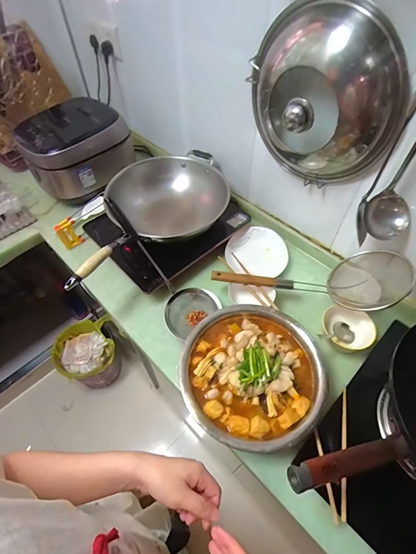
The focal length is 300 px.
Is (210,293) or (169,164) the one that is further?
(169,164)

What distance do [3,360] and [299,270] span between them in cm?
156.5

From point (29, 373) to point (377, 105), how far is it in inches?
65.64

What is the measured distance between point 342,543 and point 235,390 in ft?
0.974

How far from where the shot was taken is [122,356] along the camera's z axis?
4.710ft

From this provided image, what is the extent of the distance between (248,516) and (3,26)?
224.7 centimetres

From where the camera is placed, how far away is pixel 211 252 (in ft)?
2.764

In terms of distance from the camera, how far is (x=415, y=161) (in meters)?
0.549

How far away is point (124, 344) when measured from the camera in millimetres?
1418

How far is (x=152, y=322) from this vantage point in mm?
748

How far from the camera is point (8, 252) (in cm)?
94.4

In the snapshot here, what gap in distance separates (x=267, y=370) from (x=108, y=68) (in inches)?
46.36

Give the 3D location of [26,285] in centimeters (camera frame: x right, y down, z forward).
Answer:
(-88.2, 4.3, 144.4)

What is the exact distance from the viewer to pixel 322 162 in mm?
686

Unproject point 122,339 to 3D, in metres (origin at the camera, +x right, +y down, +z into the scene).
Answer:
(-0.404, 0.295, 1.401)

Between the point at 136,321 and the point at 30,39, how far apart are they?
45.40 inches

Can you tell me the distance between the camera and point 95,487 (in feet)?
1.210

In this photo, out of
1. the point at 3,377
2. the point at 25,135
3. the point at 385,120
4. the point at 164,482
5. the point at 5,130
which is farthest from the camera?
the point at 3,377

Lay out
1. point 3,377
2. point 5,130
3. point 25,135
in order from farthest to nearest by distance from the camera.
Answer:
point 3,377 → point 5,130 → point 25,135

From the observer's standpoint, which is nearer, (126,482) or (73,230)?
(126,482)

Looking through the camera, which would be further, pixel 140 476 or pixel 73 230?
pixel 73 230

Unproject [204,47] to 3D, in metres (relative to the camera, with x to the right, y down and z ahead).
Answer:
(-0.010, -0.632, 0.819)

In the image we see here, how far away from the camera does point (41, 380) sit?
147.2 centimetres
